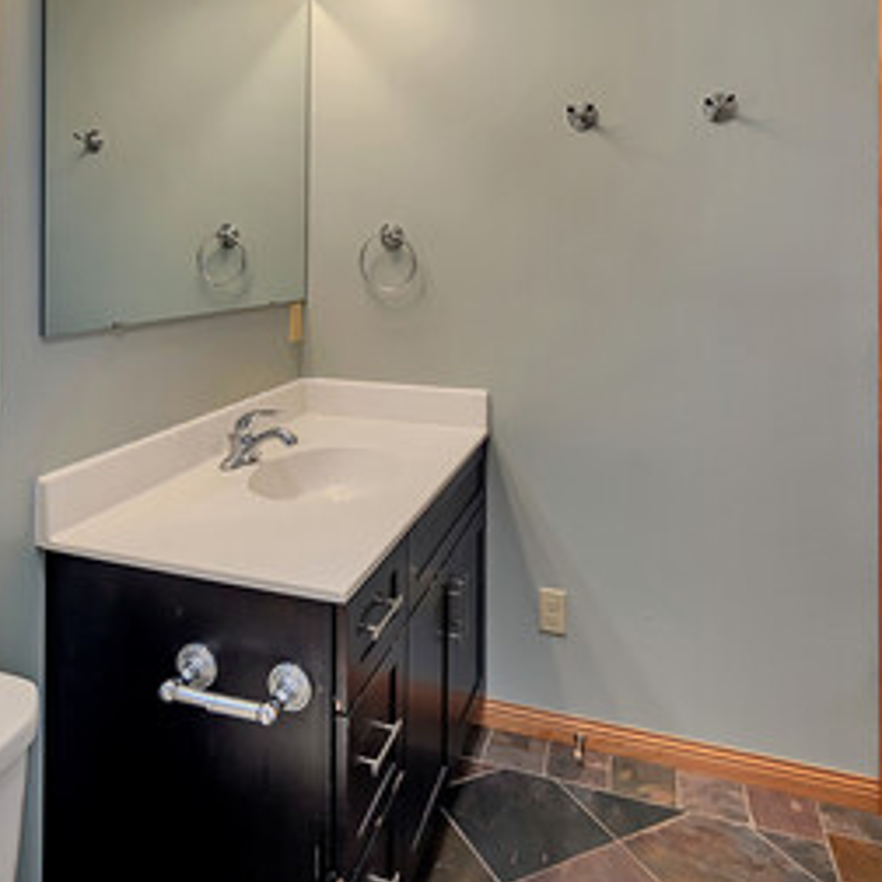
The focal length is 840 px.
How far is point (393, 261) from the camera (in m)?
2.340
